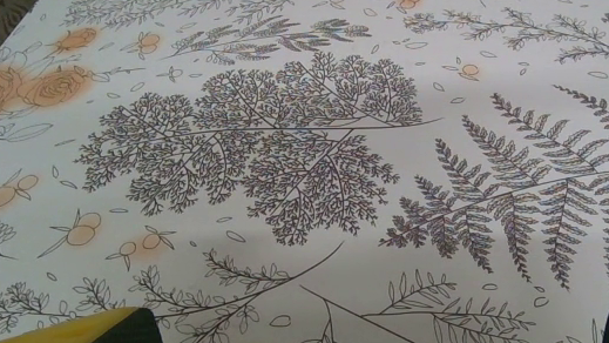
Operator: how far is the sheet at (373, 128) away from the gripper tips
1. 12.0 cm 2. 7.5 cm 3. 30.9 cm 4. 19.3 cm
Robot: 1. 12.0 cm
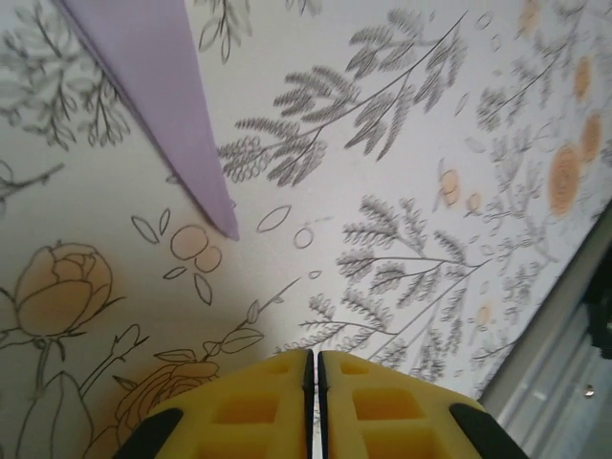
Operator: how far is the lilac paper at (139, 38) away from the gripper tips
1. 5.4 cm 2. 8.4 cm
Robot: 2. 8.4 cm
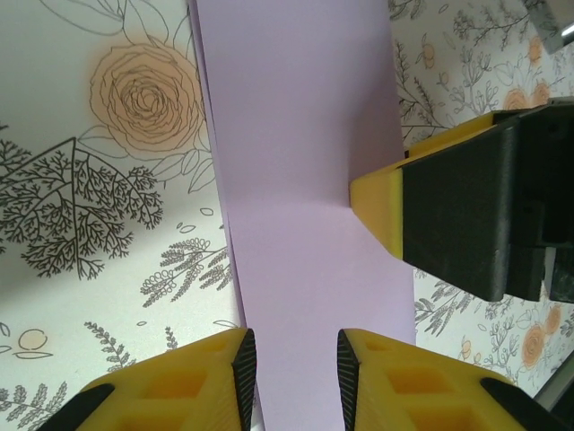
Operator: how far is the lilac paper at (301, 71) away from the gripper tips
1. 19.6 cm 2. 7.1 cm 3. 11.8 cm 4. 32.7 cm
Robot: 3. 11.8 cm
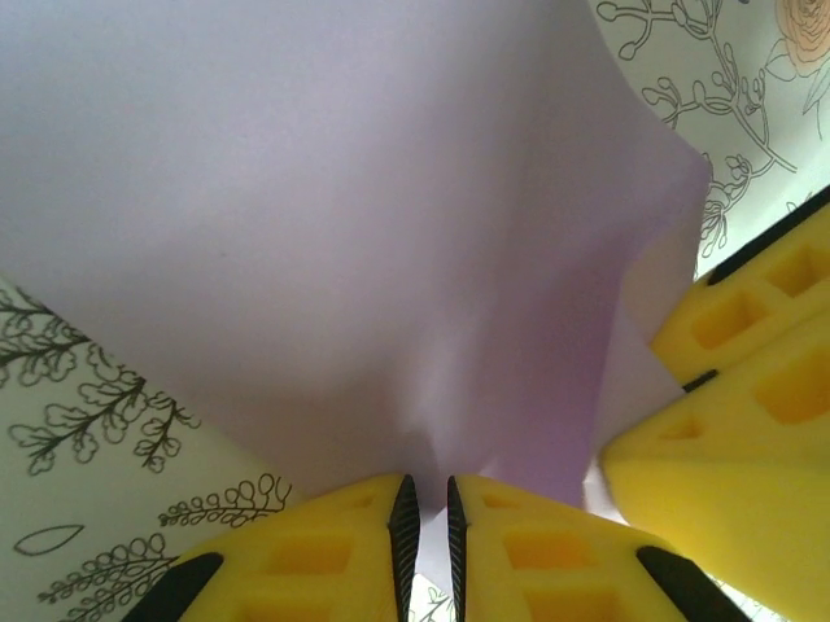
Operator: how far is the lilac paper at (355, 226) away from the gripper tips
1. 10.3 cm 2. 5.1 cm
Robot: 2. 5.1 cm
